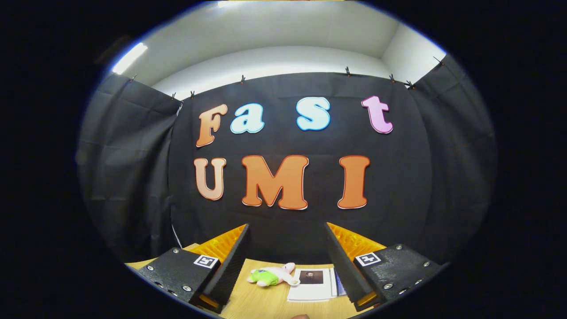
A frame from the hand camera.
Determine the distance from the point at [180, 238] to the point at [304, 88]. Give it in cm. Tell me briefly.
About 165.6 centimeters, straight-line.
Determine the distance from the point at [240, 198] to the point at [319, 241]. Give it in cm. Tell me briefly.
About 52.9 centimeters, straight-line.
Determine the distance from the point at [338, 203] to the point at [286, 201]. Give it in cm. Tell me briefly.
About 27.8 centimeters, straight-line.
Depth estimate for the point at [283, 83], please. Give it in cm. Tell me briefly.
Its depth is about 90.5 centimeters.
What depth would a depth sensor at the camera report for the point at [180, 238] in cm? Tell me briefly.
Around 81.2 centimeters.
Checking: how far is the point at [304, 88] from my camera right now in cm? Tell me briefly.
87.1 centimeters or so.
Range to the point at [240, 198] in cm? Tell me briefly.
About 79.6 centimeters from the camera.
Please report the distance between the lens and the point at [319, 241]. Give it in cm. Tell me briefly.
Roughly 68.0 centimeters from the viewpoint.
